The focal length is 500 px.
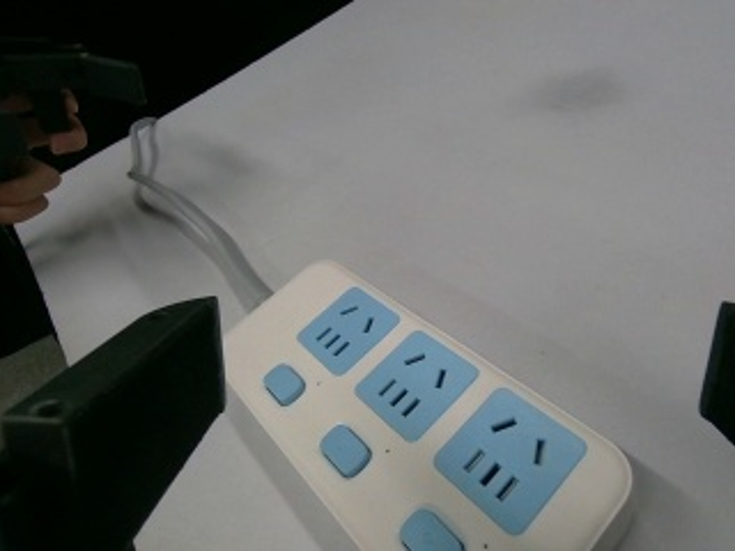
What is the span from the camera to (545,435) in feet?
0.47

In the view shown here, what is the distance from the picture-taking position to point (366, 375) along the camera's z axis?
7.26 inches

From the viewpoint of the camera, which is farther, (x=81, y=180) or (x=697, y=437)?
(x=81, y=180)

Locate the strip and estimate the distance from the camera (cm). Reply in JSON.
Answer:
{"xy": [430, 414], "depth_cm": 16.3}

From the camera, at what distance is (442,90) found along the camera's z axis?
38.5 cm

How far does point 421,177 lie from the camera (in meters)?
0.31

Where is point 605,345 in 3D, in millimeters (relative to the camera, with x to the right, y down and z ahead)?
(93, 27, 188)

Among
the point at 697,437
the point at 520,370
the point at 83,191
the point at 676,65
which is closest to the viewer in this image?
the point at 697,437

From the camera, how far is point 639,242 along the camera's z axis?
21.5 cm

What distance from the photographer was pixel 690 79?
0.28 metres

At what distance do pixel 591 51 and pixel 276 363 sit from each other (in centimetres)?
31.2

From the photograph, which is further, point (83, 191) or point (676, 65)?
point (83, 191)

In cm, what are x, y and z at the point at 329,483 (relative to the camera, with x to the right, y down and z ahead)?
(-1.2, 6.6, 16.1)

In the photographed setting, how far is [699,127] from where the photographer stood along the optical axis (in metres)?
0.25

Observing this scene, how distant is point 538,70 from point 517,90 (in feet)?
0.09

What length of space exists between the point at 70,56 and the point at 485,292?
311mm

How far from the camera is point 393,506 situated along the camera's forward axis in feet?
0.48

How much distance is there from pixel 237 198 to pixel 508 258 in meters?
0.22
